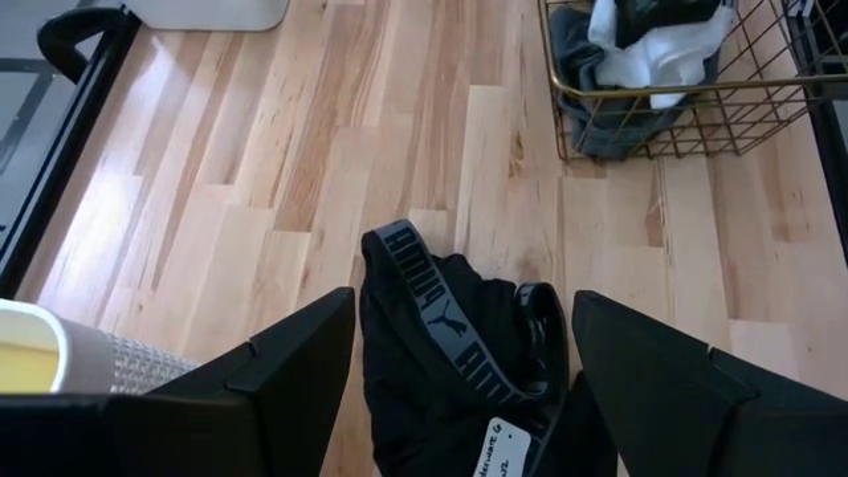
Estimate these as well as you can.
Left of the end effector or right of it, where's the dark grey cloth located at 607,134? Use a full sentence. Compared with the jaws, the dark grey cloth located at 607,134 is off to the right.
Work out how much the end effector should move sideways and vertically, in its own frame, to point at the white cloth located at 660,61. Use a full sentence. The sideways and vertical offset from the gripper's axis to the white cloth located at 660,61 is 17.8 centimetres to the right and 7.5 centimetres up.
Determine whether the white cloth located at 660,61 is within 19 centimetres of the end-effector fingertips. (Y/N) N
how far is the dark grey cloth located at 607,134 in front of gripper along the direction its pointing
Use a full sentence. Moving straight along its axis, the tool tip reaches the level of the dark grey cloth located at 607,134 after 28.9 centimetres.
